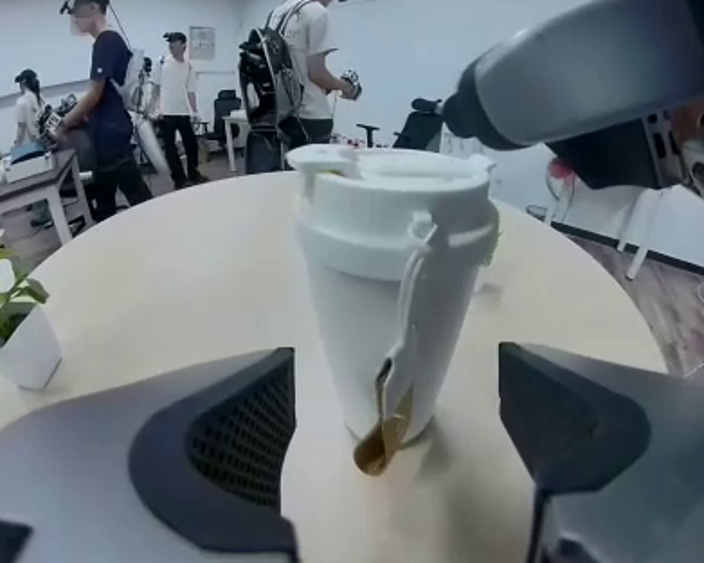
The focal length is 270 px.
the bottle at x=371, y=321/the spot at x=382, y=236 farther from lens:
the bottle at x=371, y=321
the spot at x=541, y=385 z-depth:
2.5 in
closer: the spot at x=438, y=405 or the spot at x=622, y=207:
the spot at x=438, y=405
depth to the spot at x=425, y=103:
86.5 in
